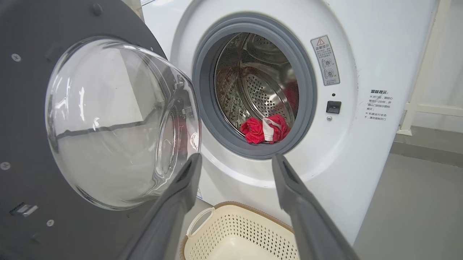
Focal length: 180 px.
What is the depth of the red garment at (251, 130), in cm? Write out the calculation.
Real span ≈ 8.1 cm
Endpoints: (250, 118), (253, 142)
Span in pixels = √((253 − 250)² + (142 − 118)²) = 24 px
Depth = focal length × real span ÷ span in pixels = 180 × 8.1 ÷ 24 = 60.8 cm
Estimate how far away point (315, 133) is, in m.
0.373
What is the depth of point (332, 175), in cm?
36.7
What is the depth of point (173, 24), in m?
0.448
